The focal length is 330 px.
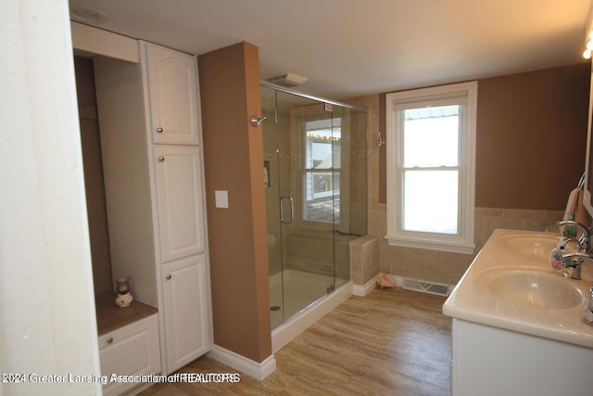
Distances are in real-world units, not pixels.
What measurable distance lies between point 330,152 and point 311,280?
1440 mm

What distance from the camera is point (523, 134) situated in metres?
3.11

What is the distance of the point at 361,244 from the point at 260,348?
1.82 meters

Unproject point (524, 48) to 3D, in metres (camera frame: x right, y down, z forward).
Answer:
(1.67, -1.09, 2.44)

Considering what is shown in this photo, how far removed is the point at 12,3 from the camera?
0.29 m

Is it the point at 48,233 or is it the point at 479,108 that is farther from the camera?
the point at 479,108

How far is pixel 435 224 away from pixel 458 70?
164 cm

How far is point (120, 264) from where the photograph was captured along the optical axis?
245 cm

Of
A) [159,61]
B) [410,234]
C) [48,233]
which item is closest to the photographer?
[48,233]

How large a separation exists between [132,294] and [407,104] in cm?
323

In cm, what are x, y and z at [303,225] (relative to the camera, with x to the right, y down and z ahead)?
(8, 32, 379)

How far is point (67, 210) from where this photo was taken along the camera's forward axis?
0.35 meters

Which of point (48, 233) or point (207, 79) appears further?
point (207, 79)

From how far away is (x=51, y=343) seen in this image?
33cm

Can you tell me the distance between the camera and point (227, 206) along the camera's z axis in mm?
2365

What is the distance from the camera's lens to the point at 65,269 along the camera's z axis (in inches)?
13.7

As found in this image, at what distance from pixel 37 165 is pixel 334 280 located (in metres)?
3.54

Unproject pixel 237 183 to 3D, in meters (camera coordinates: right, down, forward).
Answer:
(-0.40, -0.10, 2.28)

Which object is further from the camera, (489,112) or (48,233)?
(489,112)

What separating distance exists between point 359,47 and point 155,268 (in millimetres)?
2049

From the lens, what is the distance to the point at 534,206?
311cm

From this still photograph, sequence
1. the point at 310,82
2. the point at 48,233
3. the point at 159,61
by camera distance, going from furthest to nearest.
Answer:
the point at 310,82 → the point at 159,61 → the point at 48,233

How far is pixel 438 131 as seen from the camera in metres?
3.59
